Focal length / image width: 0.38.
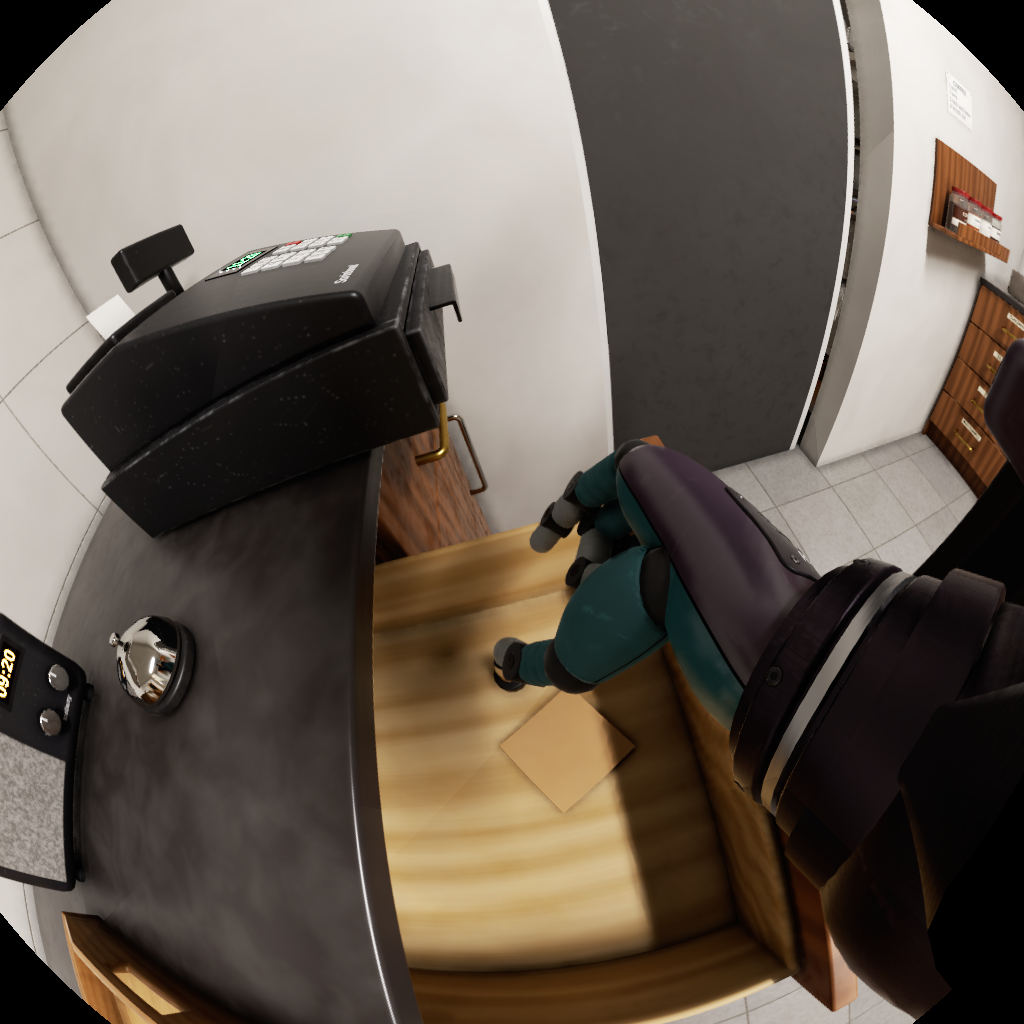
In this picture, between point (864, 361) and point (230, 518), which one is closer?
point (230, 518)

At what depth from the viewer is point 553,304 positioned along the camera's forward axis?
2.188 feet

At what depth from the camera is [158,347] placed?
19.9 cm

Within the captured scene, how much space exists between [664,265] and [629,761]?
931 mm

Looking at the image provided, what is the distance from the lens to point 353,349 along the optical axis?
24.2 cm

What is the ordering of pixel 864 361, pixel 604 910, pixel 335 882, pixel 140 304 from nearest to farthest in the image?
1. pixel 335 882
2. pixel 604 910
3. pixel 140 304
4. pixel 864 361

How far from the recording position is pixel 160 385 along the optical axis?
0.727 feet

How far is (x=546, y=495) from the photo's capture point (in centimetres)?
107.6

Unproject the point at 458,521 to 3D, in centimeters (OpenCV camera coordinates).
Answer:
(-9.4, 1.7, 68.6)

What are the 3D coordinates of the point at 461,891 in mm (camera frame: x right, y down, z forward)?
(-46, 349, 237)

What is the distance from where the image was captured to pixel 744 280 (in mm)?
756

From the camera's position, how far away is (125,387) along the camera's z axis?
208 millimetres

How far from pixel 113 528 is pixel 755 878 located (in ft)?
2.89

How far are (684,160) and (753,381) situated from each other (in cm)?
70.6

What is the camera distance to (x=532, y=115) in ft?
1.27

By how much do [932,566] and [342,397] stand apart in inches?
28.48

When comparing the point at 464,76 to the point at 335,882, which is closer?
the point at 335,882

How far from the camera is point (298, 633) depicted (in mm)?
220

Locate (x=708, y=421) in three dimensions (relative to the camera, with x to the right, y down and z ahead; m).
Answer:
(0.626, -0.288, 1.119)

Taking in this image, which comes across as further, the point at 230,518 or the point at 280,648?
the point at 230,518

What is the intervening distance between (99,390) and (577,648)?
0.43 metres

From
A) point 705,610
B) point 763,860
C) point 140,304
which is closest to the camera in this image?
point 705,610

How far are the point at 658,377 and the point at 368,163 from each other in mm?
855
